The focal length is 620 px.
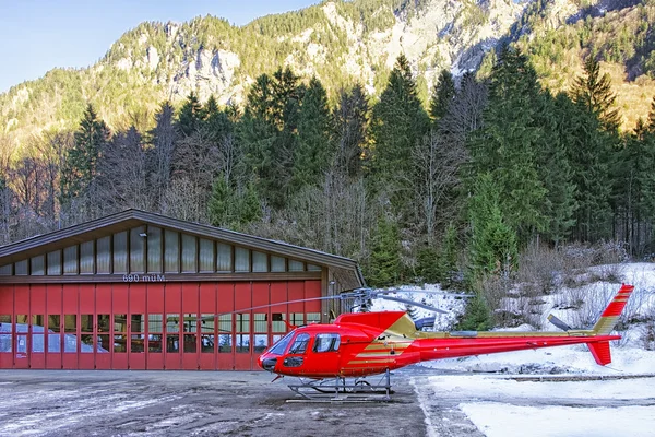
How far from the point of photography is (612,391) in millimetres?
14961

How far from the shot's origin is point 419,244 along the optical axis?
40156 millimetres

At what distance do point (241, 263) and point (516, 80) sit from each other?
25.4m

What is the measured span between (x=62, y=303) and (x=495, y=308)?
1705cm

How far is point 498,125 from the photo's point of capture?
128 feet

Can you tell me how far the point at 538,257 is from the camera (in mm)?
28969

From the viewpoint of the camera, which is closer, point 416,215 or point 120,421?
point 120,421

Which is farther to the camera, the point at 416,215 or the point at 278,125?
the point at 278,125

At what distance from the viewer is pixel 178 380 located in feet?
60.2

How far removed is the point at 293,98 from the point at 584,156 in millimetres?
24097

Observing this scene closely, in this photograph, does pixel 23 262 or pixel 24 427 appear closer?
pixel 24 427

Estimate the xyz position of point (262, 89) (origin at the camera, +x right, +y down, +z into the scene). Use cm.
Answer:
(-545, -1086, 5241)

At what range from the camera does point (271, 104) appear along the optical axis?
52688 millimetres

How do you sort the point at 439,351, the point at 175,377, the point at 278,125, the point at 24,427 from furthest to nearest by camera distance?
the point at 278,125 → the point at 175,377 → the point at 439,351 → the point at 24,427

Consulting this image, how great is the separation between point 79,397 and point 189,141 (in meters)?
38.2

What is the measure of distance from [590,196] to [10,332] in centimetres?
3963

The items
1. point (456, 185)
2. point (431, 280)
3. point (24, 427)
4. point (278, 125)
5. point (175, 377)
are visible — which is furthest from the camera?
point (278, 125)

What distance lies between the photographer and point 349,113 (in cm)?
5191

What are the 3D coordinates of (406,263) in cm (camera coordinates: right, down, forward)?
(479, 274, 3781)

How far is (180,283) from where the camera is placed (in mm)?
21828

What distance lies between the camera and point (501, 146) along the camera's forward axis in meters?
37.9

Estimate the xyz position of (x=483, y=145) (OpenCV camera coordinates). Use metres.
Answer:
(9.79, -4.57, 39.28)

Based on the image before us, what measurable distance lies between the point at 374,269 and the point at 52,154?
36.7 meters
